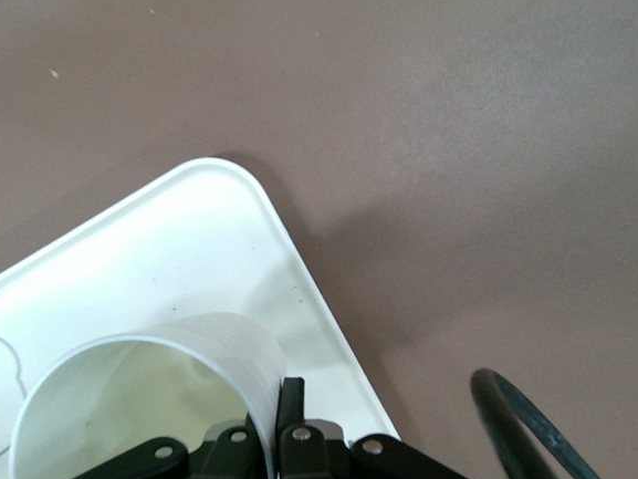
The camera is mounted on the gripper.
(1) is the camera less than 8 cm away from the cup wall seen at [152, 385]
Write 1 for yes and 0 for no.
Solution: 0
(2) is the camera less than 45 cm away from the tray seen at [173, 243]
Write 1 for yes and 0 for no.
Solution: 1
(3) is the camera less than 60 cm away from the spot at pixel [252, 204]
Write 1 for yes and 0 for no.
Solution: 1
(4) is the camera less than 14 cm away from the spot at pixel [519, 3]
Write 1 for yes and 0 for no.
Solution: 0
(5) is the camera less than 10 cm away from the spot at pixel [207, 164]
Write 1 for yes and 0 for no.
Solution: 0
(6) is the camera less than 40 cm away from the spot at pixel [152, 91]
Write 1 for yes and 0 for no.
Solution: 1
